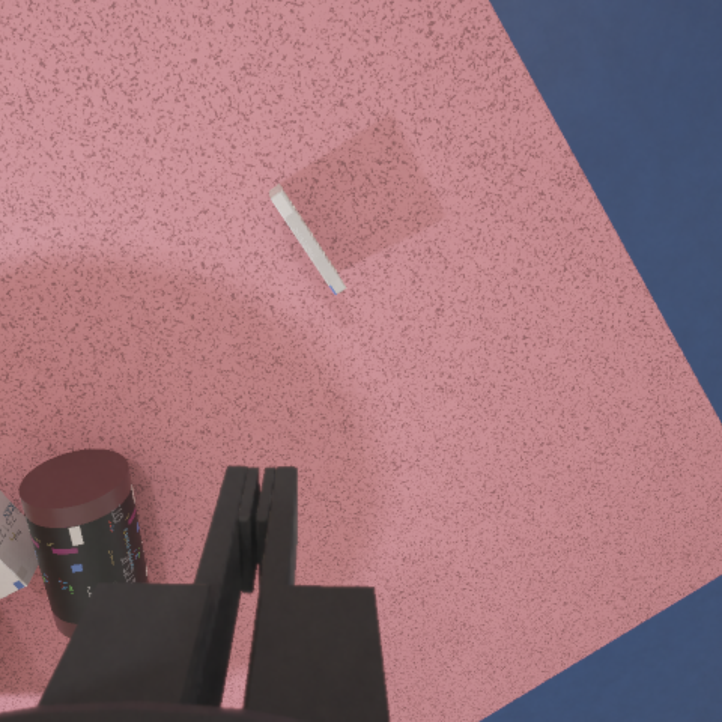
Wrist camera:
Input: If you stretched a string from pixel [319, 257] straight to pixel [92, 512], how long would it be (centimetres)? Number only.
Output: 21.6
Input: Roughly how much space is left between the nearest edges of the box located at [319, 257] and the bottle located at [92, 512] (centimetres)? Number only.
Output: 18.8
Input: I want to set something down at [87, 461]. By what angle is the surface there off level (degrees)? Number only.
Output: 90
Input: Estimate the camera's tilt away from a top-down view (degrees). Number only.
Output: 25
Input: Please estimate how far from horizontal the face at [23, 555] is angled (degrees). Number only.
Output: 90
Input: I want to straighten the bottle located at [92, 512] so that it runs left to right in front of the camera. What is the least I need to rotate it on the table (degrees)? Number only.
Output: 89
